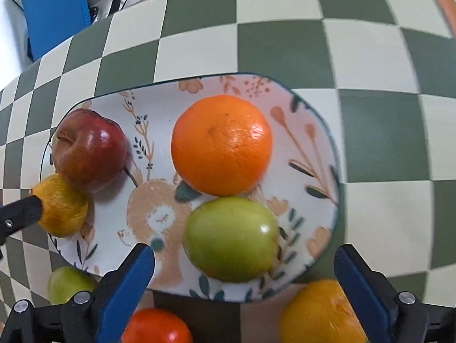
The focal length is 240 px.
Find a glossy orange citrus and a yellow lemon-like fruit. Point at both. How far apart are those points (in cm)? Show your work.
Glossy orange citrus: at (221, 138), depth ≈ 12.7 cm
Yellow lemon-like fruit: at (322, 332), depth ≈ 11.2 cm
Gap across the image ≈ 12.2 cm
Depth gap = 12.7 - 11.2 = 1.5 cm
Distance = sqrt(gap across the image^2 + depth gap^2) = sqrt(12.2^2 + 1.5^2) = 12.3 cm
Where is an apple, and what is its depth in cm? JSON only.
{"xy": [90, 143], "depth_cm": 14.0}
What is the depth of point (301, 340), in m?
0.117
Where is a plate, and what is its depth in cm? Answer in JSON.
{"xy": [147, 206], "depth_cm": 18.6}
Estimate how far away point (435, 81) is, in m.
0.156
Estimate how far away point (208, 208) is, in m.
0.134
